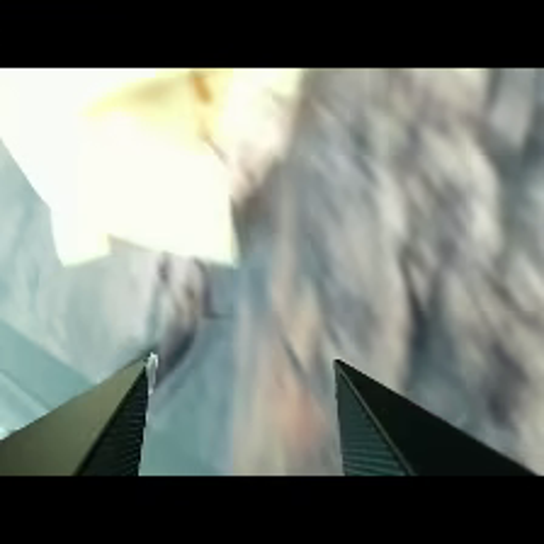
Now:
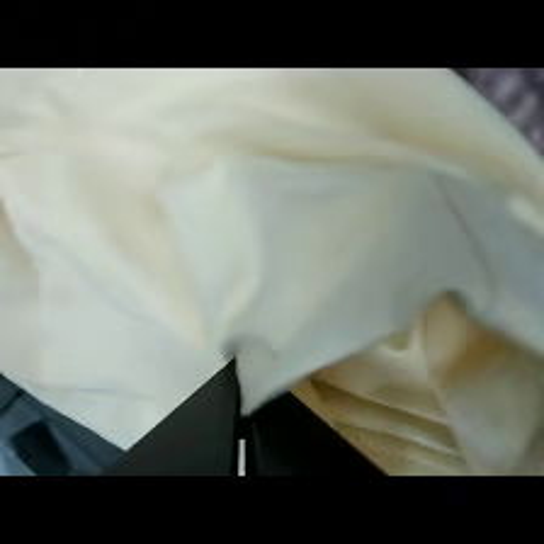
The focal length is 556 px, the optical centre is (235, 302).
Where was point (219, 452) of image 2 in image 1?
on the gripper
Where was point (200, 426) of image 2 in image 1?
on the gripper
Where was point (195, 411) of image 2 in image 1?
on the gripper
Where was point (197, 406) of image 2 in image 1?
on the gripper
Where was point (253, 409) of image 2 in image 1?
on the gripper
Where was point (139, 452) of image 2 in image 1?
on the gripper
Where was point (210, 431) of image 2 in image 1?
on the gripper
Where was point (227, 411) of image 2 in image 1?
on the gripper
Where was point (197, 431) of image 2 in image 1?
on the gripper
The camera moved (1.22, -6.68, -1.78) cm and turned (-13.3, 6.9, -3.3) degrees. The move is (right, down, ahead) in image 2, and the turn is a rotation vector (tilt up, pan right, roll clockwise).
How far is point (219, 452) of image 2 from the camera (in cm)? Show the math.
Same point in image 1: it moves with the camera, so can't triangulate
Depth ≈ 13.8 cm
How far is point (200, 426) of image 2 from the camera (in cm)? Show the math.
Same point in image 1: it moves with the camera, so can't triangulate
Depth ≈ 14.2 cm
